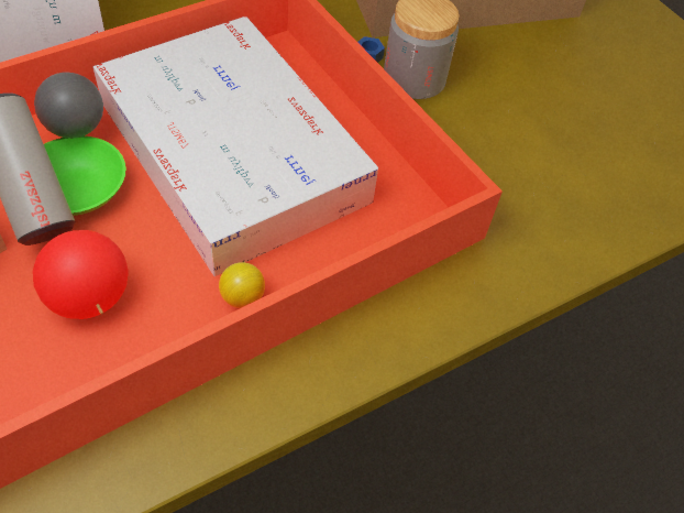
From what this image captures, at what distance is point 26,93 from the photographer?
815 mm

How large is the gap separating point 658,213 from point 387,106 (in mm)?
322

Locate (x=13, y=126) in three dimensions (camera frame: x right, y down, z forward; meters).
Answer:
(-0.297, -0.118, 0.680)

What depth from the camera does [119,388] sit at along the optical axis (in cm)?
59.3

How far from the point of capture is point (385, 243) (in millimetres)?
681

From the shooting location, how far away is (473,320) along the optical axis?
72.9 cm

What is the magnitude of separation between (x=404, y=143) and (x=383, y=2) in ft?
0.71

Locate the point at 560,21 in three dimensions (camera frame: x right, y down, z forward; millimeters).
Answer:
(299, -322, 1025)

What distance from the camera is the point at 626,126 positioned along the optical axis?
0.91 meters

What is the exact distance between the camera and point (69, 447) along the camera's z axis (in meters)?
0.62

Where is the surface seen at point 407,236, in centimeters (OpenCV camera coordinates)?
(6.0, -1.9, 68.8)

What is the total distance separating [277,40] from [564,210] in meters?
0.41

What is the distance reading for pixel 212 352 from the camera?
637 millimetres

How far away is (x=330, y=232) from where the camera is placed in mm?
775

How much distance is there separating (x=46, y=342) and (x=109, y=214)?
0.15 metres

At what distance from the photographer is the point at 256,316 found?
0.63 m
